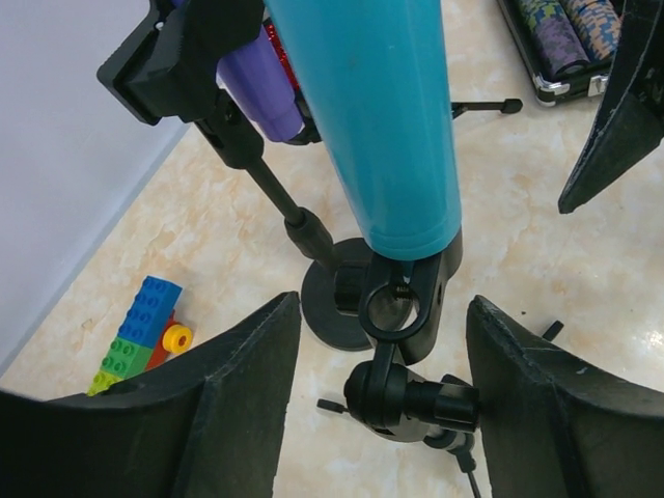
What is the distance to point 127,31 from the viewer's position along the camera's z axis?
54.5 centimetres

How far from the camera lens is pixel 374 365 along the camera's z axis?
118 millimetres

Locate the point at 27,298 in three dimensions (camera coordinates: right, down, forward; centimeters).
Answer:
(-35.6, 5.8, 56.3)

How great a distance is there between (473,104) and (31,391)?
56.1 cm

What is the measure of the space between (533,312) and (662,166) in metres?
0.185

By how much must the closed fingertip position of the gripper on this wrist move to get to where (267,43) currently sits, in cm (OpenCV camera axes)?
(-4.8, -12.3, 8.1)

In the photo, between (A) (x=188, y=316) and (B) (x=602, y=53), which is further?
(A) (x=188, y=316)

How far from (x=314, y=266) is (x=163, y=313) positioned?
15.4 cm

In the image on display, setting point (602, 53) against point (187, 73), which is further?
point (602, 53)

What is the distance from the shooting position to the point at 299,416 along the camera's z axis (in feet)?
1.322

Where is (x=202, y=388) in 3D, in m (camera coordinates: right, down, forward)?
(-0.021, 0.023, 0.077)

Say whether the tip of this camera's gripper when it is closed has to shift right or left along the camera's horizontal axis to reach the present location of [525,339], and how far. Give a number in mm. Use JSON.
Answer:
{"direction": "right", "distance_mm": 29}

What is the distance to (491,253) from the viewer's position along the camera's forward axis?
1.323 ft

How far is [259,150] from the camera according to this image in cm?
24.0

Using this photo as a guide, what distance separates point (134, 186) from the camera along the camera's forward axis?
616 millimetres

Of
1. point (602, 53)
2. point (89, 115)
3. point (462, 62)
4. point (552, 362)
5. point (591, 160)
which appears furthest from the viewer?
point (89, 115)

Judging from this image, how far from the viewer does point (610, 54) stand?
39.8 centimetres

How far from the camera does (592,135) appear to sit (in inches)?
8.73

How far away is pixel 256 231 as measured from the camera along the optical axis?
505 mm

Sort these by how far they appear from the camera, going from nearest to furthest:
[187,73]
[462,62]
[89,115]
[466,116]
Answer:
[187,73], [466,116], [462,62], [89,115]

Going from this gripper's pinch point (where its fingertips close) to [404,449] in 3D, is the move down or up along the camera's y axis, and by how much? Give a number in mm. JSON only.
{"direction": "down", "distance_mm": 145}

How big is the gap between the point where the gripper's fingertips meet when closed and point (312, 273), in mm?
294

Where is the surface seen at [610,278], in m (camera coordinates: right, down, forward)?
(0.237, 0.025, 0.357)

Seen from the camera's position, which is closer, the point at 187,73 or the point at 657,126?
the point at 187,73

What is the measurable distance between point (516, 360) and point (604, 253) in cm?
34.5

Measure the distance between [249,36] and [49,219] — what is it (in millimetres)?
448

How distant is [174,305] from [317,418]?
20.7 cm
